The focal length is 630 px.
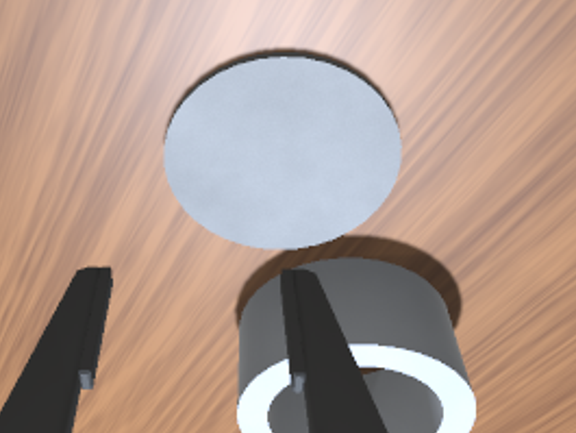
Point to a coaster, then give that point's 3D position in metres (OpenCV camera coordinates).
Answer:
[281,151], at (-0.004, -0.026, 0.245)

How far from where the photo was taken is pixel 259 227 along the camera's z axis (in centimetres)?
27.1

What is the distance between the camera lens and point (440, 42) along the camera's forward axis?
223 mm

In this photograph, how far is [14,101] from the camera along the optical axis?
229mm

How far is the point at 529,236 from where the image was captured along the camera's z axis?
0.285m
